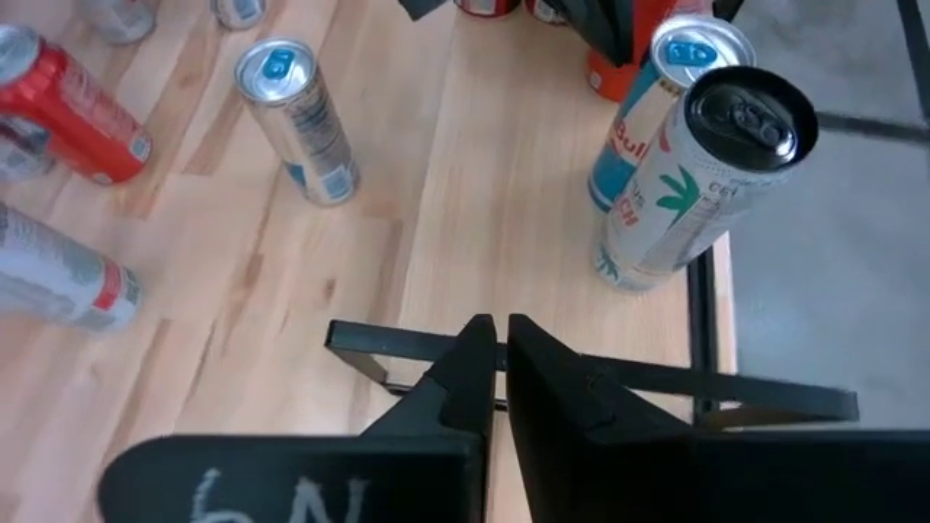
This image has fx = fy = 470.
Scanning the image column by column from left to right, which do you reach first, the red Fanta can located at (53, 95) or the blue-tab can located at (279, 79)?

the red Fanta can

If every pixel's x were replaced by width minus x, which side would the blue-tab can located at (279, 79) land on, right or left?

right

Using clock directions with 12 straight ahead, is the red Fanta can located at (53, 95) nearer 9 o'clock or 3 o'clock for someone in front of the camera facing it?

3 o'clock

